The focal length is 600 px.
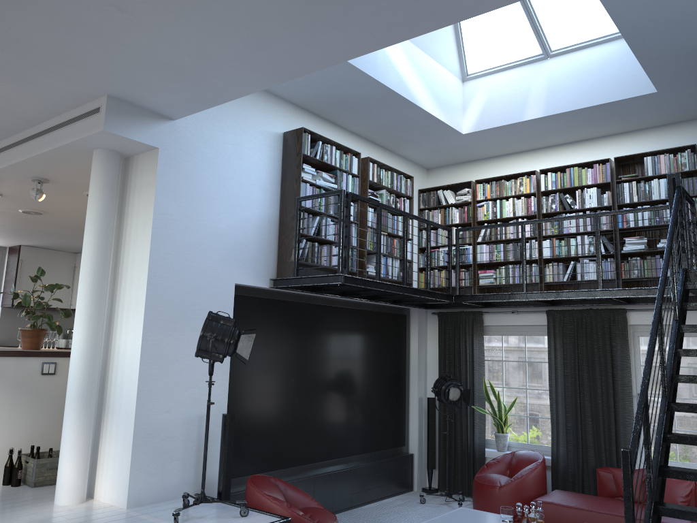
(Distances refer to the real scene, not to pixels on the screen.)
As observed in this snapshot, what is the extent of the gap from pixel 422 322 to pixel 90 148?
5.02 meters

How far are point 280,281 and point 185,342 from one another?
3.99 feet

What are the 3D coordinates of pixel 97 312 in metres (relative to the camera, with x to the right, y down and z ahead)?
(-2.15, 0.64, 5.18)

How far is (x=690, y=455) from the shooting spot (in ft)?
21.5

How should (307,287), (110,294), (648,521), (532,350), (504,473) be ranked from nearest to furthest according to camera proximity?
(648,521) < (110,294) < (307,287) < (504,473) < (532,350)

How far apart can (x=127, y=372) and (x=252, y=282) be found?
151cm

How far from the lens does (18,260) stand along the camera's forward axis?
10.9 metres

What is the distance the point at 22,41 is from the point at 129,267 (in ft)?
6.63

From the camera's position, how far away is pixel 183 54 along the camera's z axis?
14.0 feet

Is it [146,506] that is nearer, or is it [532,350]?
[146,506]

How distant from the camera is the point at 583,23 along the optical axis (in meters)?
6.60

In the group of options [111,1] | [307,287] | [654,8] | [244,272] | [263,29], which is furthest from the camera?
[307,287]

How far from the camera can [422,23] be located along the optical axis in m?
3.77

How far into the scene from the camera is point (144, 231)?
5262 millimetres

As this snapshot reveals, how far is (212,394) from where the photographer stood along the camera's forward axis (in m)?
5.55

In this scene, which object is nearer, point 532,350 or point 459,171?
point 532,350

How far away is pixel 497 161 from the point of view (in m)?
8.39

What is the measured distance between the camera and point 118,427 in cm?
502

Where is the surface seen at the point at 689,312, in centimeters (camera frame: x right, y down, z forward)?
(375, 83, 664)

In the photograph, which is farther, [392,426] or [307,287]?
[392,426]

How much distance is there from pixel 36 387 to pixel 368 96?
4.49 m

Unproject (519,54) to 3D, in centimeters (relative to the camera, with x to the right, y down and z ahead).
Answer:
(203, -218, 717)

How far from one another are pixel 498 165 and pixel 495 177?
395 millimetres
